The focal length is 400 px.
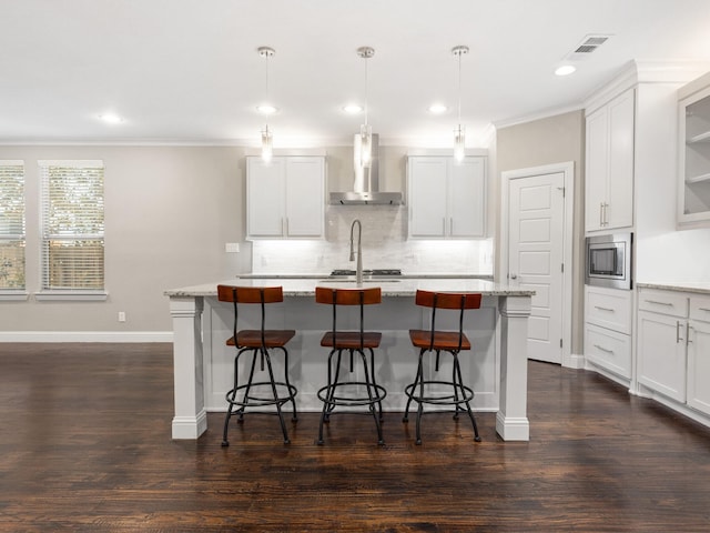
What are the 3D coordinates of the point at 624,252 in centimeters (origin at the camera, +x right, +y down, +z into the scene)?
(234, -12, 350)

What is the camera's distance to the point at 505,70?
3.49 meters

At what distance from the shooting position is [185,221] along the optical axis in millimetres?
5531

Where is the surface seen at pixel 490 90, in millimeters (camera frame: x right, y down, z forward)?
(1323, -1712, 3918)

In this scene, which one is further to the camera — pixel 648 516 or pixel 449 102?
pixel 449 102

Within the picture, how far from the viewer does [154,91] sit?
3.91m

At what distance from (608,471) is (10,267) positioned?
6.97 meters

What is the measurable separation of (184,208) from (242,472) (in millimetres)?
4256

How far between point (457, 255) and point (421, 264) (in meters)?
0.52

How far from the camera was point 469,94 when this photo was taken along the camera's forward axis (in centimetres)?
403

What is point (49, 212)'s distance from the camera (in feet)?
18.0

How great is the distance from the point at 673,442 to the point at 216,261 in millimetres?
5057

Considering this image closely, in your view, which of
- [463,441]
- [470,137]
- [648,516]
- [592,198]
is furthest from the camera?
[470,137]

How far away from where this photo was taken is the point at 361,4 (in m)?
2.54

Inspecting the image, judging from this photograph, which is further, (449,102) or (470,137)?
(470,137)

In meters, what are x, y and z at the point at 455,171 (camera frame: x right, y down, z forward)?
(1.29, -1.22, 5.18)

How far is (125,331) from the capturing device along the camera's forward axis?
548cm

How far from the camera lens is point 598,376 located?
3.90 metres

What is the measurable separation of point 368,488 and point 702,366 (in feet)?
7.92

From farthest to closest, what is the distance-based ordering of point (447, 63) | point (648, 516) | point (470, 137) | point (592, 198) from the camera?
1. point (470, 137)
2. point (592, 198)
3. point (447, 63)
4. point (648, 516)

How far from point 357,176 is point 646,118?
8.34 feet

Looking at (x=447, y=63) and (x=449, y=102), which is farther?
(x=449, y=102)

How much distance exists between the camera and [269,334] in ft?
8.69
